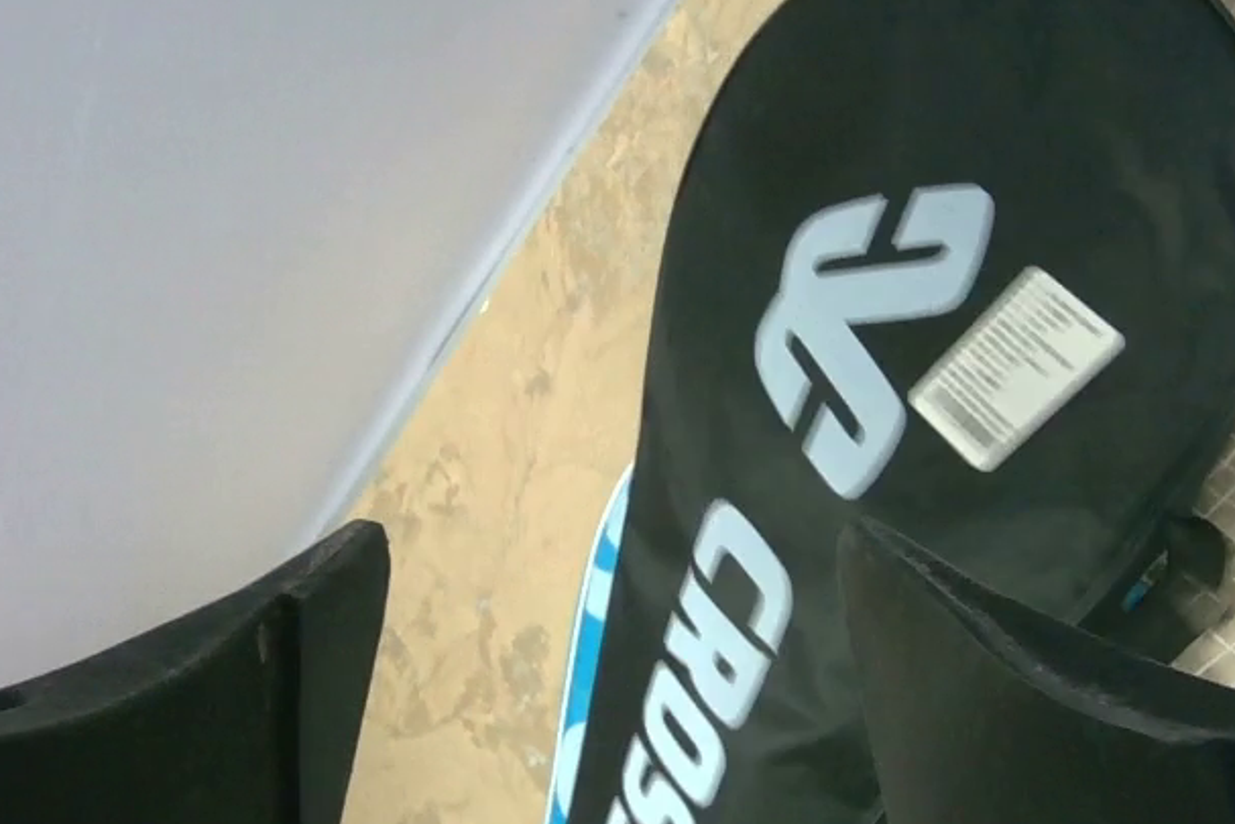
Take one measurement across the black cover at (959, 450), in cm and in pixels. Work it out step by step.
True span ~ 21.2 cm
Endpoints: (645, 397), (1195, 490)
Span in the image = sqrt((1195 - 645)**2 + (490 - 397)**2) = 558 px
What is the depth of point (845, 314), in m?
0.315
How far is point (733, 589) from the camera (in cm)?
36.2
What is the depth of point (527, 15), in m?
0.399
